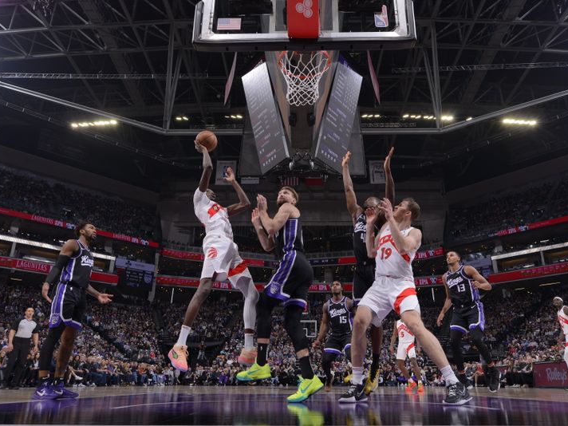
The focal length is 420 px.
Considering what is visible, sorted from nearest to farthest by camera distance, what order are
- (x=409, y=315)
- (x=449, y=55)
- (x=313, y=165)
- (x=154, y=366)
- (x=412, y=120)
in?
(x=409, y=315)
(x=313, y=165)
(x=154, y=366)
(x=449, y=55)
(x=412, y=120)

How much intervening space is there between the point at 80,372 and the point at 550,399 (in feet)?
43.7

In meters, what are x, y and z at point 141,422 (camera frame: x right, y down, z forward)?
(-0.90, 1.32, 2.66)

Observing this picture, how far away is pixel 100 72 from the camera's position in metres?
22.3

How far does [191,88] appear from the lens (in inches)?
970

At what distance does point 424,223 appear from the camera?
3338 centimetres

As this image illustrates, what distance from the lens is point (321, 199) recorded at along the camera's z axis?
109 feet

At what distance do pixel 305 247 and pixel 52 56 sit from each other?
25638mm

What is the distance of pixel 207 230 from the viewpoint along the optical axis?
5.50m

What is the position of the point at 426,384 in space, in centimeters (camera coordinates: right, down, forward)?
(578, 698, 1681)

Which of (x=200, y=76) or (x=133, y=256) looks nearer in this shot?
(x=200, y=76)

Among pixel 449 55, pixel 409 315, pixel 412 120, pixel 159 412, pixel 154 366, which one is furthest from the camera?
pixel 412 120

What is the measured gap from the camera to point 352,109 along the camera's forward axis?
12.8 meters

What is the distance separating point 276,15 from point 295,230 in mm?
2896

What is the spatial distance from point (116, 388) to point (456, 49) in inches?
837

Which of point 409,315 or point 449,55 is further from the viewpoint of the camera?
point 449,55

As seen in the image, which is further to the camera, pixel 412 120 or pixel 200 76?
pixel 412 120

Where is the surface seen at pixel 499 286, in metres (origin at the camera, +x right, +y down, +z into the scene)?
(15.19, 5.19, 28.98)

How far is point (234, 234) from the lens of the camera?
34349mm

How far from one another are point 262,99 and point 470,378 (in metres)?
13.1

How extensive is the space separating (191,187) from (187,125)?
763 cm

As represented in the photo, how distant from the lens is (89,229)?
18.5 ft

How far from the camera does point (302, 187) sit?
32.2m
